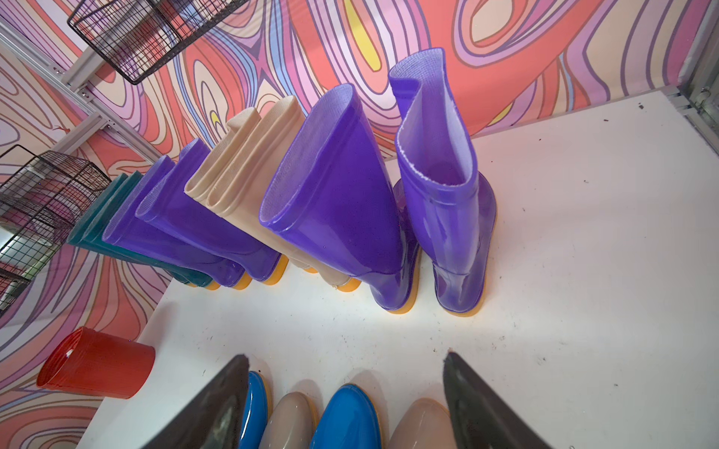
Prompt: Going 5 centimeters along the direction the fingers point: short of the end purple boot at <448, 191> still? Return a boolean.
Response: True

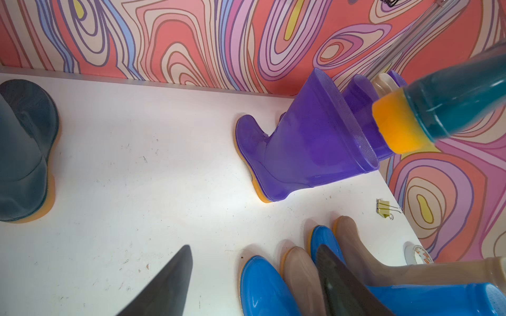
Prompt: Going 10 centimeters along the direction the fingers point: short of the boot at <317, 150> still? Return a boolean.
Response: True

